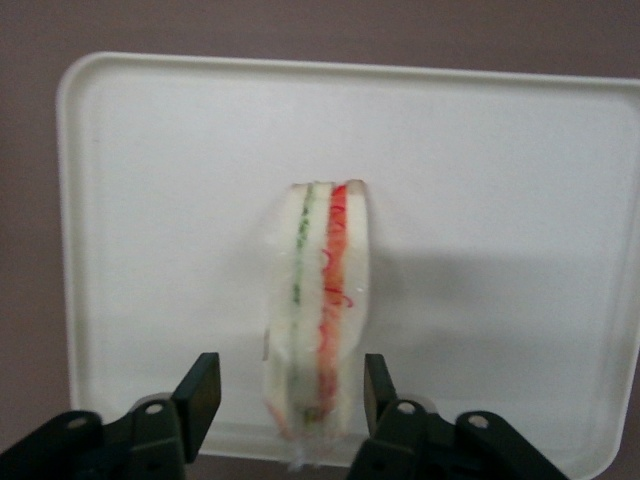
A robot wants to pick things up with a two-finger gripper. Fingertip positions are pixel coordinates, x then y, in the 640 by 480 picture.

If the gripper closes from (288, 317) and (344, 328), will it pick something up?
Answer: No

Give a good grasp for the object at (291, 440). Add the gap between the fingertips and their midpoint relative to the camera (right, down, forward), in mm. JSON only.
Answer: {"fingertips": [[255, 309], [383, 318]], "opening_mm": 75, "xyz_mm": [-2, 40, 226]}

